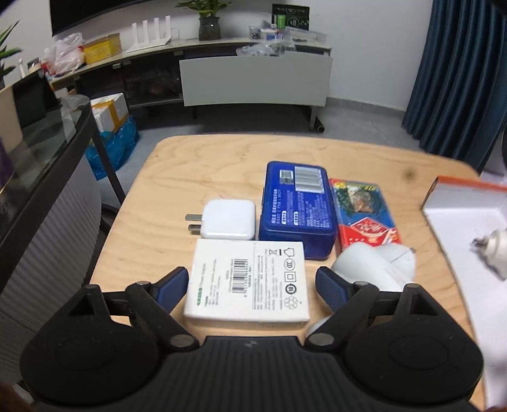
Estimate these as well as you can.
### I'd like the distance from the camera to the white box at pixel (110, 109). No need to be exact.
78 centimetres

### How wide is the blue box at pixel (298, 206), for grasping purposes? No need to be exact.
6 centimetres

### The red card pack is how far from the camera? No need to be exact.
19 centimetres

